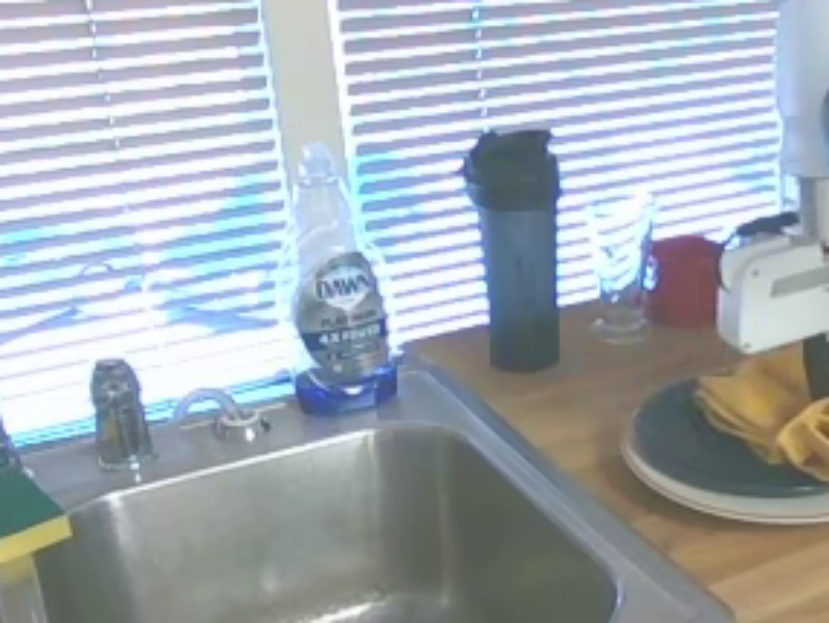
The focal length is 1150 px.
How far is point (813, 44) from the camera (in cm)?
77.7
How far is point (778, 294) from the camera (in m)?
0.851
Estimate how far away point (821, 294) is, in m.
0.867
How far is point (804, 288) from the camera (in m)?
0.859
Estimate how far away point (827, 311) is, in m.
0.875
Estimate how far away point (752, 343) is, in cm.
85.9
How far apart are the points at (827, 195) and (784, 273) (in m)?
0.066
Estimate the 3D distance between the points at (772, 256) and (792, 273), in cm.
2.6
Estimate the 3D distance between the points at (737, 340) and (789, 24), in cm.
22.6
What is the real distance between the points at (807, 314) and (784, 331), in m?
0.023
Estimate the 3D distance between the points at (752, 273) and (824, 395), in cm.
14.7
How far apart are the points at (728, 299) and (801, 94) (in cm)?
15.5
